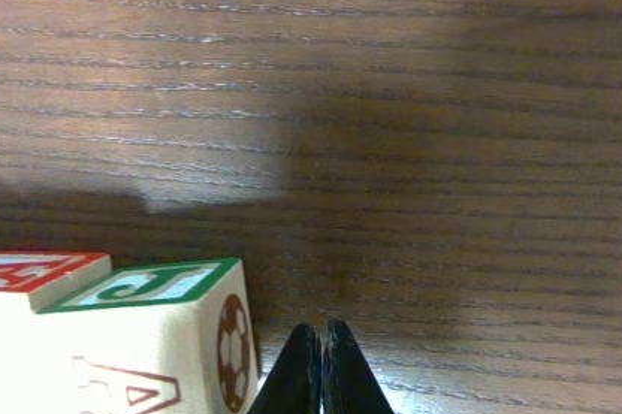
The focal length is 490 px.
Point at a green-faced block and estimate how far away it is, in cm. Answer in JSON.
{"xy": [159, 284], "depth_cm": 9.2}
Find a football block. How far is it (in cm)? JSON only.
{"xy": [148, 335], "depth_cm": 7.8}
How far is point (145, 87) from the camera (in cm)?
10.5
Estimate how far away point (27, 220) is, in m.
0.110
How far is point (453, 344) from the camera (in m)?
0.104
